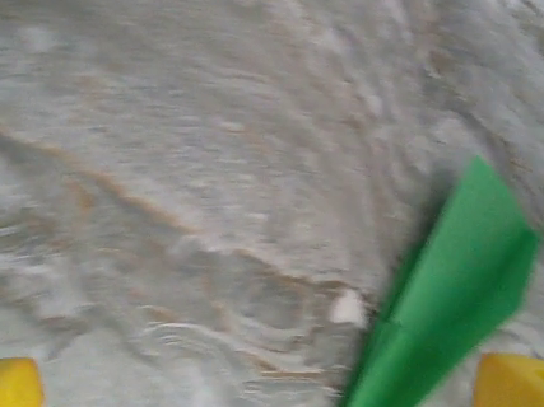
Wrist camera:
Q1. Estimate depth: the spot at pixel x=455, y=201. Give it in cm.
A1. Approximately 26.6 cm

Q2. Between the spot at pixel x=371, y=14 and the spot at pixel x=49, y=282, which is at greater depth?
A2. The spot at pixel x=371, y=14

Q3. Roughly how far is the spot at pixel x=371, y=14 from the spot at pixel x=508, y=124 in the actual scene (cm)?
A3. Approximately 12.0 cm

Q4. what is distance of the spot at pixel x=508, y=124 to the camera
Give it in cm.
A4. Approximately 31.8 cm

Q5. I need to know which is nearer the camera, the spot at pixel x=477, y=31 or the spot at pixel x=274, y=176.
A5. The spot at pixel x=274, y=176

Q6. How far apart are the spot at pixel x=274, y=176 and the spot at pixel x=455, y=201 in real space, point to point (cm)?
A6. Approximately 10.3 cm

